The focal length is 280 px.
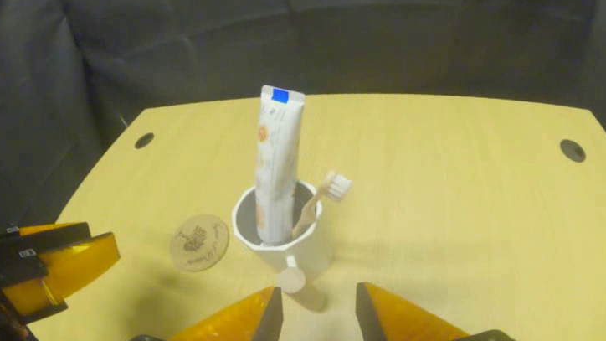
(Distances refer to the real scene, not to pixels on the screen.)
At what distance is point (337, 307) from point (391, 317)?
6.27 inches

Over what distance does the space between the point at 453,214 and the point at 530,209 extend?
0.112 m

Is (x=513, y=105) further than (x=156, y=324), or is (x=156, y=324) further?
(x=513, y=105)

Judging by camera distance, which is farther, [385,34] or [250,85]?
[250,85]

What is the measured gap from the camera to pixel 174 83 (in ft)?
2.098

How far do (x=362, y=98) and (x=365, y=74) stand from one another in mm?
58

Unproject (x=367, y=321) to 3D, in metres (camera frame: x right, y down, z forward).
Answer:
(0.031, 0.084, 0.110)

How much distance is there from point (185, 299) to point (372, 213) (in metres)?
0.259

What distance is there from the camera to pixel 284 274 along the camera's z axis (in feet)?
0.566

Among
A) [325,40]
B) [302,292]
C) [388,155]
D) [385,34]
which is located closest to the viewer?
[302,292]

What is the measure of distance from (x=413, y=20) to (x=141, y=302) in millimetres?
650

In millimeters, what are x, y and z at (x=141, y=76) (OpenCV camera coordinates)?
(-481, -309, 642)

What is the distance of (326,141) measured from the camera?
42.1cm

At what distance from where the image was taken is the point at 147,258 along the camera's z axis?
12.65 inches

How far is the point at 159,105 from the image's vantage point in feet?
2.349

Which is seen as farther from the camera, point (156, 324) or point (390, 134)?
point (390, 134)

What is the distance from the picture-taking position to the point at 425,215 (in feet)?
0.939

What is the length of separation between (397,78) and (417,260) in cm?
38.9

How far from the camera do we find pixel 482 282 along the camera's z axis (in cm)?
20.7

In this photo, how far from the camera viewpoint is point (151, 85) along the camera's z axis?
0.660m

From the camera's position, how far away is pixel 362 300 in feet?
0.426

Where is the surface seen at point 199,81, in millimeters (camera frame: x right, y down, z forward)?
(-268, -256, 619)

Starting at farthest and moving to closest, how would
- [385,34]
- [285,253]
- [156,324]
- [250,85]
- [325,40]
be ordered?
1. [250,85]
2. [325,40]
3. [385,34]
4. [156,324]
5. [285,253]
